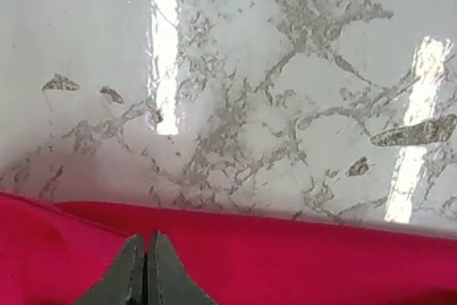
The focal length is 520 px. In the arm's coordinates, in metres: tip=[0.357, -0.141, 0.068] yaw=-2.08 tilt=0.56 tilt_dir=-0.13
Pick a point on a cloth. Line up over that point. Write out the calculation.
Cloth: at (309, 284)
Where the gripper would land: (180, 182)
Offset right in the image ≈ 0.051 m
Offset up in the image ≈ -0.034 m
Image right, in the arm's axes = (cos(yaw), sin(yaw)) = (cos(-2.08), sin(-2.08)) = (-0.487, -0.873)
Image up, in the arm's axes = (-sin(yaw), cos(yaw)) = (0.873, -0.487)
Move = offset right · image right + offset up · image up = 0.051 · (-0.487, -0.873) + (-0.034) · (0.873, -0.487) = (-0.055, -0.028) m
Goal = tip + move = (0.357, -0.141) + (-0.055, -0.028) = (0.302, -0.169) m
Distance to move = √((-0.055)² + (-0.028)²) = 0.062 m
Lined up before the move (within 0.02 m)? 0.062 ≥ 0.02, so no
